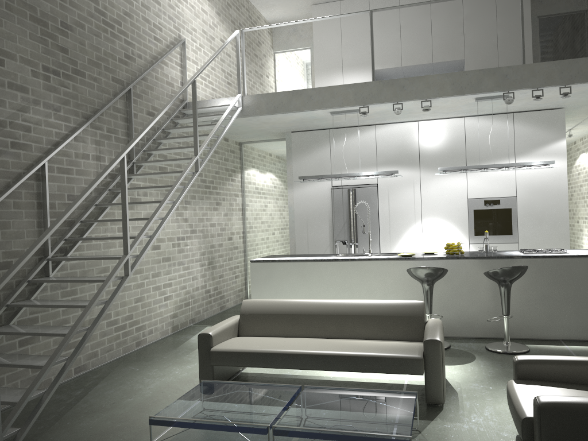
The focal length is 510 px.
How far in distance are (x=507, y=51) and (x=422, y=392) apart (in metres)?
7.69

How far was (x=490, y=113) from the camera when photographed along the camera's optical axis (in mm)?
7738

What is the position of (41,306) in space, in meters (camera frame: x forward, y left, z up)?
(4.18, 2.07, -0.71)

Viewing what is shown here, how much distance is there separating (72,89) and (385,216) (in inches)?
196

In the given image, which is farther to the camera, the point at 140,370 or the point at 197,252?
the point at 197,252

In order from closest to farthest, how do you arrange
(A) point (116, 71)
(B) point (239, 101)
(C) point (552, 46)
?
1. (A) point (116, 71)
2. (B) point (239, 101)
3. (C) point (552, 46)

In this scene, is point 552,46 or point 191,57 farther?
point 552,46

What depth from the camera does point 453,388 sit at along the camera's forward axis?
4.38 m

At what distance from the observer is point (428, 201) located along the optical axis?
26.4 feet

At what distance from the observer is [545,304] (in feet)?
19.2

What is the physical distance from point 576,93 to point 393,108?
93.8 inches

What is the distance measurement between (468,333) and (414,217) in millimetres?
2453

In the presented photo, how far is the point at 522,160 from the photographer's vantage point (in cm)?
765

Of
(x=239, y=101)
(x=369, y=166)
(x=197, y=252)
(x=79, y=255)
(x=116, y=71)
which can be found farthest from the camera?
(x=369, y=166)

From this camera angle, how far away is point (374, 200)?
8237 mm

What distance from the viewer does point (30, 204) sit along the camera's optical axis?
15.2 ft

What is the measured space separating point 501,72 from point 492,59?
12.5 ft

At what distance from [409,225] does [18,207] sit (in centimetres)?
560

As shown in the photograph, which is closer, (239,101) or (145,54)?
(145,54)

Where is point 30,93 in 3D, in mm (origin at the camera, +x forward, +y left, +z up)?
(4700, 2430, 1169)

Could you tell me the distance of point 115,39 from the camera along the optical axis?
597cm

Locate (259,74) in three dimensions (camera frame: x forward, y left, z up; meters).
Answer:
(10.81, 0.74, 3.10)

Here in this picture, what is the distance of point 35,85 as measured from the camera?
188 inches
